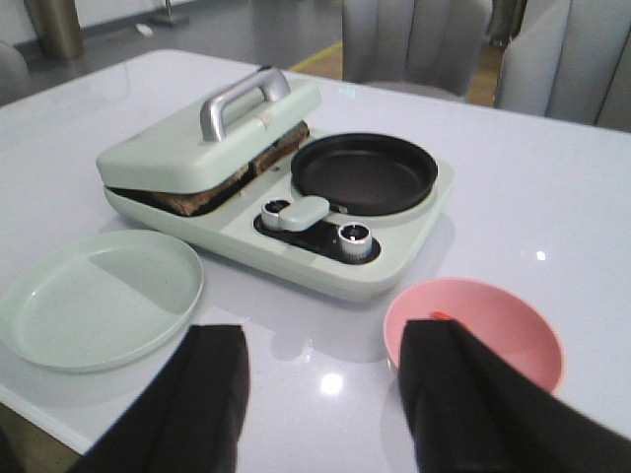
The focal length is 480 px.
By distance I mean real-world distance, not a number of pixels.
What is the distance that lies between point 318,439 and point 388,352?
0.283 ft

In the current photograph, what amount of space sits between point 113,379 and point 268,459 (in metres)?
0.151

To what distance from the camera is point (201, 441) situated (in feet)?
0.243

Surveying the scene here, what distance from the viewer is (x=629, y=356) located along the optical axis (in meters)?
0.430

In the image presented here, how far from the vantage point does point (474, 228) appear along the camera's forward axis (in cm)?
57.7

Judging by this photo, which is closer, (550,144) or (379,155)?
(379,155)

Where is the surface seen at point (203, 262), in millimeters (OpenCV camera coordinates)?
(-119, 41, 527)

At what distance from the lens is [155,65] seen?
104.9 centimetres

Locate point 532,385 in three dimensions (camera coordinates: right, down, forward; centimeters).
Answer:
(3.6, 2.6, 8.0)

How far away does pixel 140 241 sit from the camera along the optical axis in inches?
21.08

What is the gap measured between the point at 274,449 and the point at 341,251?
0.571 ft

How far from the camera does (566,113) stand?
3.924 feet

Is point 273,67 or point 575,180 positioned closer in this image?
point 273,67

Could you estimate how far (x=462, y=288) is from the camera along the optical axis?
1.367 ft

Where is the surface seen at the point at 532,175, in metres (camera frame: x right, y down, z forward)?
(0.303, -0.068, 0.674)

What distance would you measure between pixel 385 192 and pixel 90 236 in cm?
32.4

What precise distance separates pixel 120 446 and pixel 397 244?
40.1 cm

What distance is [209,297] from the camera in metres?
0.486

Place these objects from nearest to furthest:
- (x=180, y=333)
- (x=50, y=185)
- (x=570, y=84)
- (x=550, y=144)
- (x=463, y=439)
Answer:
(x=463, y=439), (x=180, y=333), (x=50, y=185), (x=550, y=144), (x=570, y=84)

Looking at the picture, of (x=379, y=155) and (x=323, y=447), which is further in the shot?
(x=379, y=155)

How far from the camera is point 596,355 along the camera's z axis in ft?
1.414

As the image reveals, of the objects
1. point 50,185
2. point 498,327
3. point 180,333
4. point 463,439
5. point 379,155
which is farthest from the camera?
point 50,185

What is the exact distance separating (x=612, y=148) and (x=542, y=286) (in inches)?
14.46
